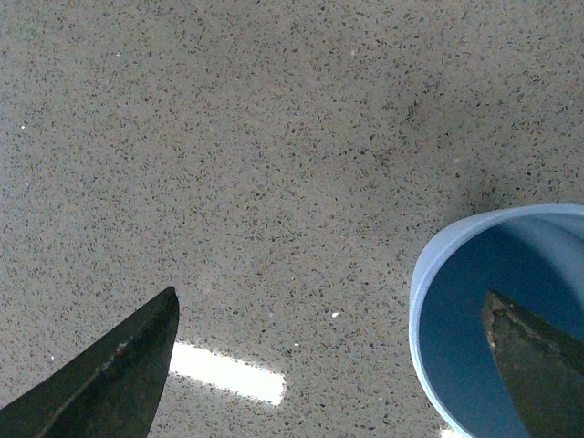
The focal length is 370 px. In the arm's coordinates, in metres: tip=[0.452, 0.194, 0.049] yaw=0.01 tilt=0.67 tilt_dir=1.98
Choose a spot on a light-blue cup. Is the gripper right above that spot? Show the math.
Light-blue cup: at (524, 251)
Where the gripper would land: (361, 278)
Error right in the picture: about 0.085 m
Error up in the picture: about 0.018 m
Picture right, in the arm's axes = (cos(yaw), sin(yaw)) = (cos(0.01), sin(0.01)) = (1.000, 0.010)
Picture up, in the arm's axes = (-sin(yaw), cos(yaw)) = (-0.010, 1.000)
Move = error right * picture right + error up * picture up = 0.085 * (1.000, 0.010) + 0.018 * (-0.010, 1.000) = (0.085, 0.019) m
Target = tip + move = (0.452, 0.194) + (0.085, 0.019) = (0.537, 0.213) m
Distance to move = sqrt(0.085^2 + 0.019^2) = 0.087 m
Lined up (within 0.02 m)? 0.087 >= 0.02, so no
